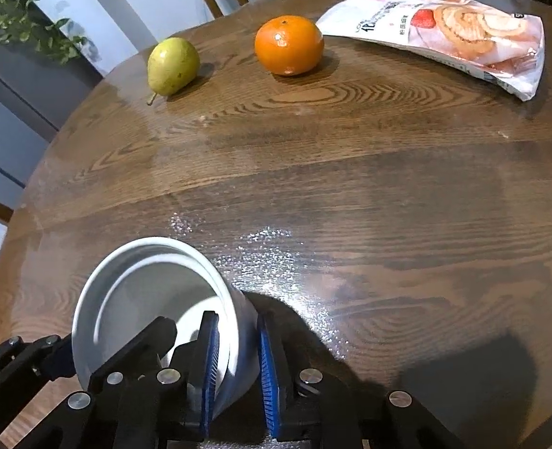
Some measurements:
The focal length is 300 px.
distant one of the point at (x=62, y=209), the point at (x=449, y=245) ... The point at (x=62, y=209).
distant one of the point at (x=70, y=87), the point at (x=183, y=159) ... The point at (x=70, y=87).
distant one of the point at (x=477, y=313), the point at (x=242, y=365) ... The point at (x=477, y=313).
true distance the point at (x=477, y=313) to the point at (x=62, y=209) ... 0.380 m.
